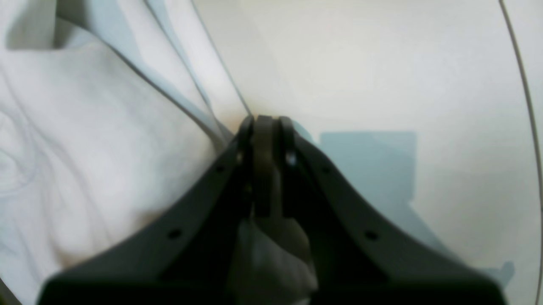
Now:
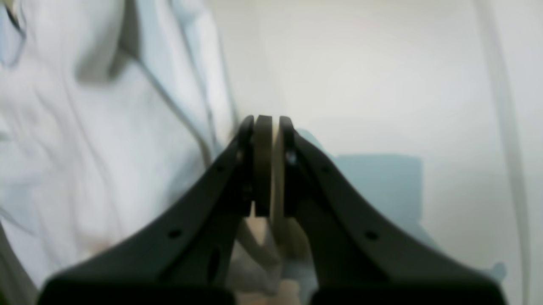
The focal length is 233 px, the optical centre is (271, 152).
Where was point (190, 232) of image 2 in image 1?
on the gripper
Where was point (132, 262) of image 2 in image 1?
on the gripper
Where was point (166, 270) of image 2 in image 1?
on the gripper
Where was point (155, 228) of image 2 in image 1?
on the gripper
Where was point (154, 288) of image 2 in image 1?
on the gripper
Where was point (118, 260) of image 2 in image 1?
on the gripper
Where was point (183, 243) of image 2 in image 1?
on the gripper
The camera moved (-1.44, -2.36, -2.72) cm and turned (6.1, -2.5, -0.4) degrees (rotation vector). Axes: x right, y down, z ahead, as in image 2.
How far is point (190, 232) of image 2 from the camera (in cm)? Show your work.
In image 1: it moves with the camera, so can't triangulate
Depth: about 5.8 cm
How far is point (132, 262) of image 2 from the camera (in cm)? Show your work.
In image 1: it moves with the camera, so can't triangulate
Depth: about 5.0 cm
